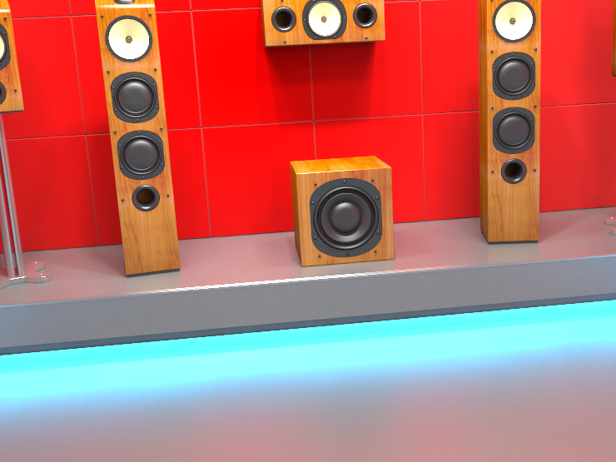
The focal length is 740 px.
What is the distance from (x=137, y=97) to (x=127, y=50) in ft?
0.56

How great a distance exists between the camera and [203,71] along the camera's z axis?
322 cm

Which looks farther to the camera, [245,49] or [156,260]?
[245,49]

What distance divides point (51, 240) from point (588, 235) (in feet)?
7.61

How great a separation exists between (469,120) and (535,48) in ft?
2.09

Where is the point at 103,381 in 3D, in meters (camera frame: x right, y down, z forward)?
(-0.68, 0.50, 2.51)

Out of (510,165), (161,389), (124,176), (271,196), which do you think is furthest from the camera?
(271,196)

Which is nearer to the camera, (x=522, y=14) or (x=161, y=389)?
(x=161, y=389)

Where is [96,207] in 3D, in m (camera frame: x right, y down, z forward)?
(-0.94, -0.10, 3.31)

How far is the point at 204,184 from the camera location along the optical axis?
332 centimetres

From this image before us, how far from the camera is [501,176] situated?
3128 mm

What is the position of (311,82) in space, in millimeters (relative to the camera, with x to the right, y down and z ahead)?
(17, -659, 3272)

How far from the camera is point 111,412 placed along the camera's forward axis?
2279 millimetres

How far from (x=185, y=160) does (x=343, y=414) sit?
5.10ft

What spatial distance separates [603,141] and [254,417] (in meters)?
2.22

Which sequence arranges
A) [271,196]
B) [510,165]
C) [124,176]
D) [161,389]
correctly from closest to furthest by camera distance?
1. [161,389]
2. [124,176]
3. [510,165]
4. [271,196]

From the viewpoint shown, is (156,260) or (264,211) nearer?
(156,260)

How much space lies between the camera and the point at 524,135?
9.36ft

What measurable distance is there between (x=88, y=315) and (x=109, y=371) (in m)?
0.21

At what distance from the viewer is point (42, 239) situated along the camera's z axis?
3317 millimetres

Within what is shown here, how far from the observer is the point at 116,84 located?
266 centimetres

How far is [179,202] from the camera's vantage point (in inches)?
131

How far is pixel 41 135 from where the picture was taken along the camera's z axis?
127 inches
